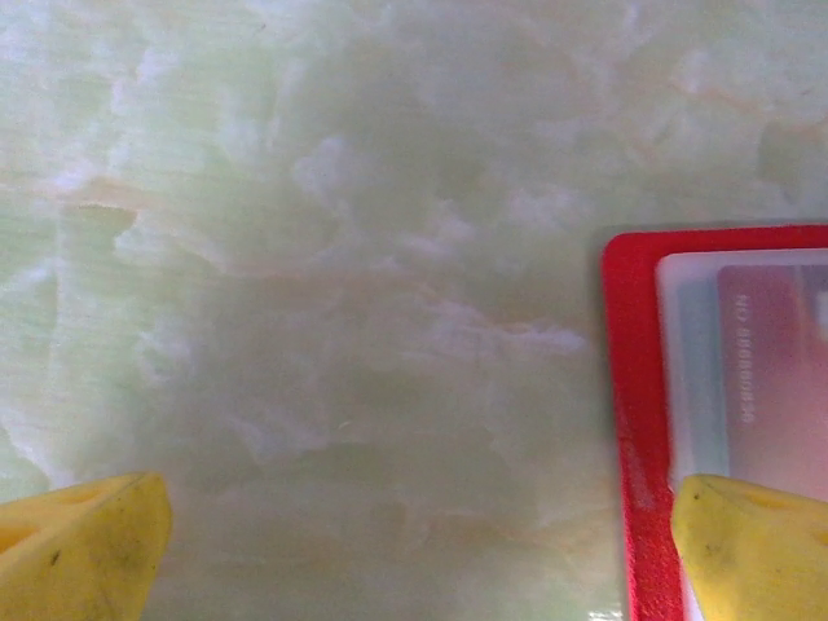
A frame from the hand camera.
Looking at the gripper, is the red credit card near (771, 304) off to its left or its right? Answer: Going by the photo, right.
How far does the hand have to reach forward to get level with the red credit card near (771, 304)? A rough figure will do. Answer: Around 3 centimeters forward.
